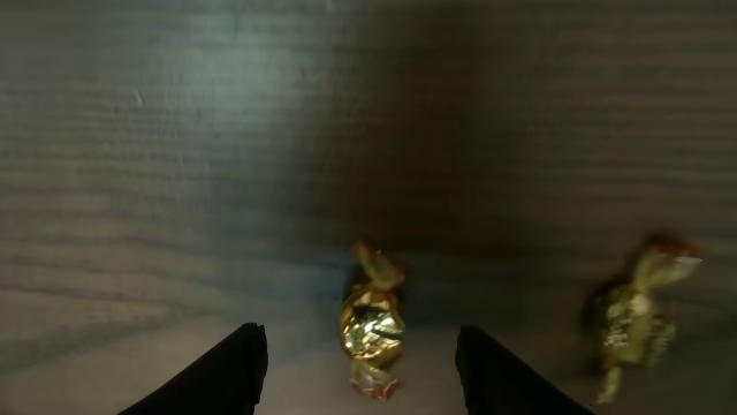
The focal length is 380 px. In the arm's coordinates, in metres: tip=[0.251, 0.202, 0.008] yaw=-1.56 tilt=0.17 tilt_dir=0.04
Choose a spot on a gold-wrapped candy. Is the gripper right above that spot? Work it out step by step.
Gold-wrapped candy: at (371, 322)
Where the gripper would land: (368, 295)
Error right in the image ≈ 0.001 m
Error up in the image ≈ -0.008 m
Image right, in the arm's axes = (cos(yaw), sin(yaw)) = (cos(-1.56), sin(-1.56)) = (0.011, -1.000)
Image up, in the arm's axes = (-sin(yaw), cos(yaw)) = (1.000, 0.011)
Move = error right * image right + error up * image up = 0.001 * (0.011, -1.000) + (-0.008) * (1.000, 0.011) = (-0.008, -0.001) m
New position = tip + move = (0.251, 0.202) + (-0.008, -0.001) = (0.243, 0.201) m
Length of the move = sqrt((-0.008)^2 + (-0.001)^2) = 0.008 m
Lined up (within 0.02 m)? 0.008 < 0.02, so yes
